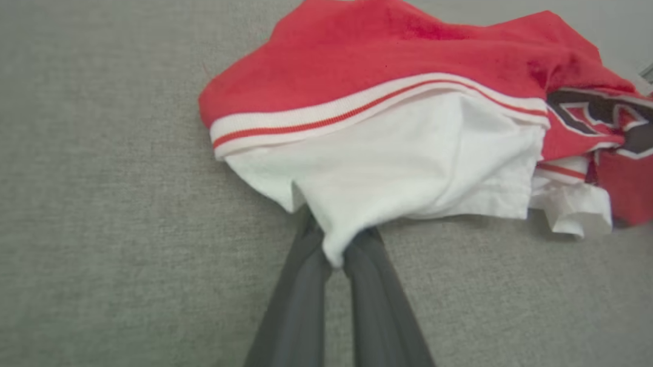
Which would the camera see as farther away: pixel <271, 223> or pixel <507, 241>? Pixel <507, 241> is further away.
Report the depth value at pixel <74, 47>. Roughly 6.2 in.
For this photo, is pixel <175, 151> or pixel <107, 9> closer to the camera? Closer: pixel <175, 151>
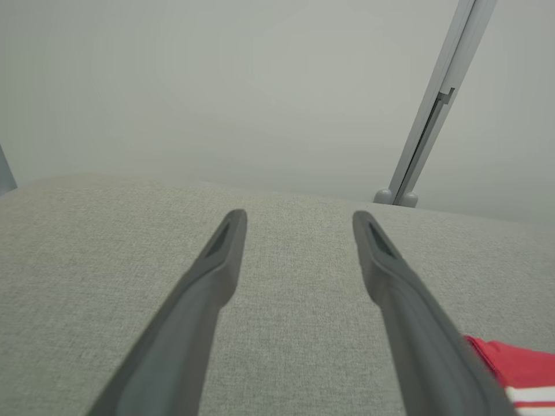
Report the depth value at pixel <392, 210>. Roughly 15.5 in.
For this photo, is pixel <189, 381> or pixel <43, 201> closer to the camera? Closer: pixel <189, 381>
